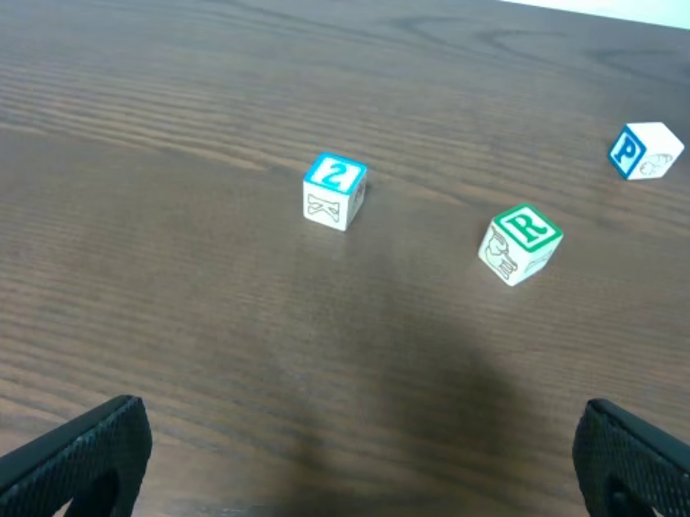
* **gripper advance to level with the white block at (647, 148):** 24.6 cm
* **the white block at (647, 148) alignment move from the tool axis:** 19.6 cm right / 0.1 cm up
